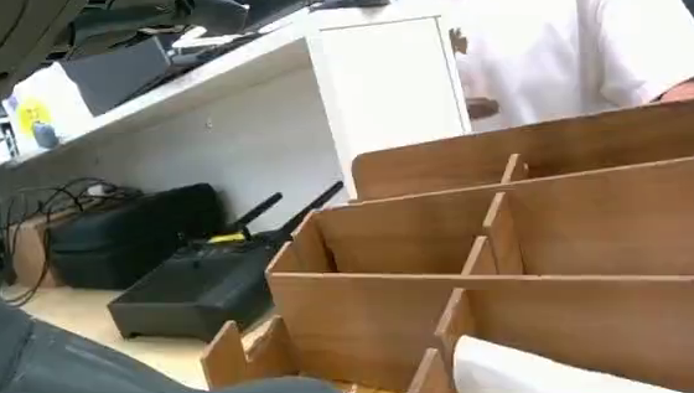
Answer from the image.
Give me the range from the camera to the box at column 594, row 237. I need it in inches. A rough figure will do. Estimated at 8 inches.
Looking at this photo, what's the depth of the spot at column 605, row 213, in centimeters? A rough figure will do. Its depth is about 20 centimeters.
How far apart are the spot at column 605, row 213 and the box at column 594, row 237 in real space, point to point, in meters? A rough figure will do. Estimated: 0.01 meters.
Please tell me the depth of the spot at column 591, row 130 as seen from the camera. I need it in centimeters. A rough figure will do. It's roughly 22 centimeters from the lens.
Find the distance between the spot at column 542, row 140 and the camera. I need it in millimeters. Roughly 228 millimeters from the viewpoint.
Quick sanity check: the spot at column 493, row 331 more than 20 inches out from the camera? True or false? false
